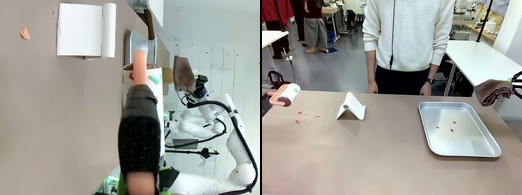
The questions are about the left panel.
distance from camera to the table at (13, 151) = 31.0 centimetres
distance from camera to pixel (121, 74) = 81.5 centimetres
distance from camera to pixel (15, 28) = 30.6 centimetres
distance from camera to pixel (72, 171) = 48.6 centimetres
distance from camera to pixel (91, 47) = 44.4 centimetres
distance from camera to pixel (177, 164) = 397.2 centimetres
